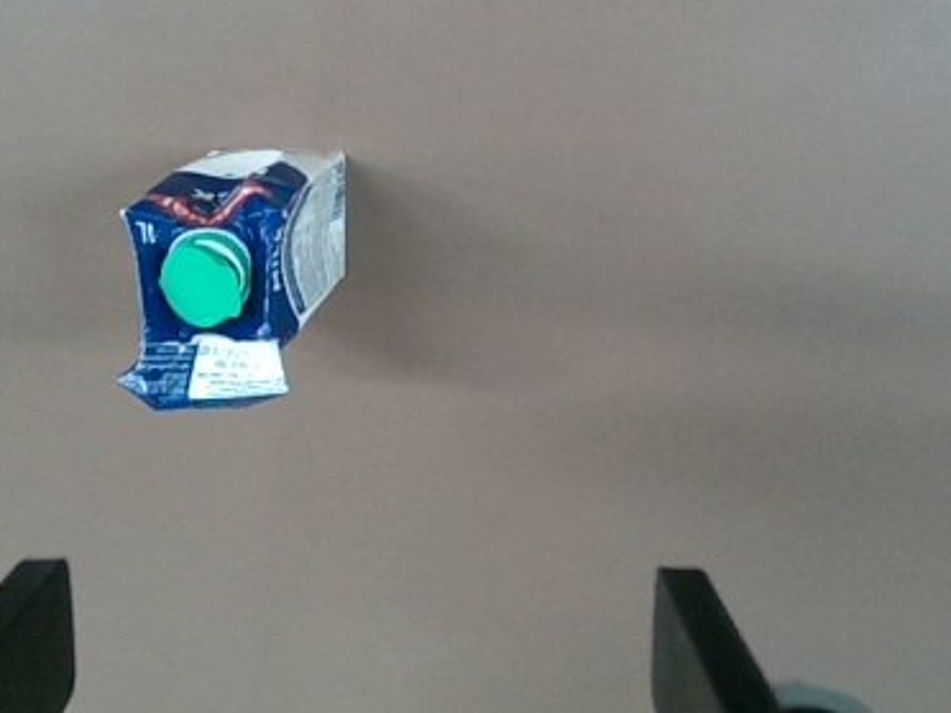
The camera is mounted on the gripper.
Tell me how far the end effector's fingertips are from the round green screw cap near (208, 264). A rough figure will do.
20 cm
